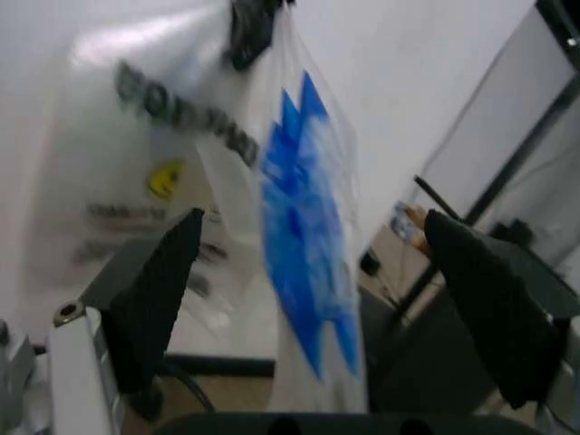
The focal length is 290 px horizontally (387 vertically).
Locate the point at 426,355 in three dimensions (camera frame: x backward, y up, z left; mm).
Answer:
(-729, -254, -341)

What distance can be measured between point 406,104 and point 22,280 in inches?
26.10

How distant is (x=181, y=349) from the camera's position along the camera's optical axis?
24.92 inches

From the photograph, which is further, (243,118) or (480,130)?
(480,130)

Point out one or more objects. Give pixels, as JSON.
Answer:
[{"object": "bag", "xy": [272, 227]}]

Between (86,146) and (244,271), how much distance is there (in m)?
0.252

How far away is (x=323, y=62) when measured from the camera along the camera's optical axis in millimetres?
465

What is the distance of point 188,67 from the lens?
359 millimetres

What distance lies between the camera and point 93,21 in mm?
321

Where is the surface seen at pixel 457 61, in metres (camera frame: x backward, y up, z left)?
(-0.586, 0.239, -0.337)

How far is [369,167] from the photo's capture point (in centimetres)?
62.5

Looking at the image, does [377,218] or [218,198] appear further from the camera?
[377,218]

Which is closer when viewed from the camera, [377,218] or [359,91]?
[359,91]

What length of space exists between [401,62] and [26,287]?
2.108ft

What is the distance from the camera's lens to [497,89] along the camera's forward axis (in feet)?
3.619

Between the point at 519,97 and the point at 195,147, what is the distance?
1.328m

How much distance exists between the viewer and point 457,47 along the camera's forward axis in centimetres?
56.9

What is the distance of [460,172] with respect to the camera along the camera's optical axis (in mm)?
1228
